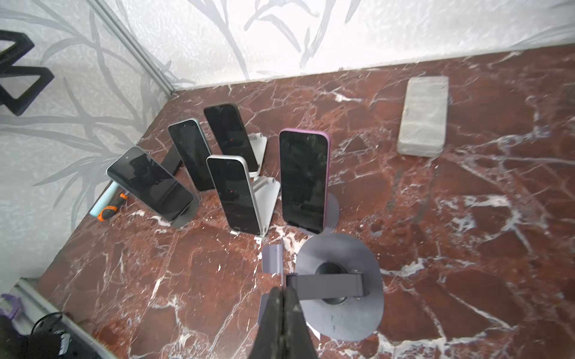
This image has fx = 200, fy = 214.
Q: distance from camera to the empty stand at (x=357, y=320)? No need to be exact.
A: approximately 16 cm
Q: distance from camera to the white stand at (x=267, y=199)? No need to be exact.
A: approximately 41 cm
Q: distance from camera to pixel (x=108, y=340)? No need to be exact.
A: approximately 38 cm
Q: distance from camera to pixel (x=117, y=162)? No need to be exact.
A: approximately 36 cm
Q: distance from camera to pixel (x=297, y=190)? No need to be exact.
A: approximately 30 cm
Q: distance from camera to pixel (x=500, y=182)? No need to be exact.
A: approximately 30 cm
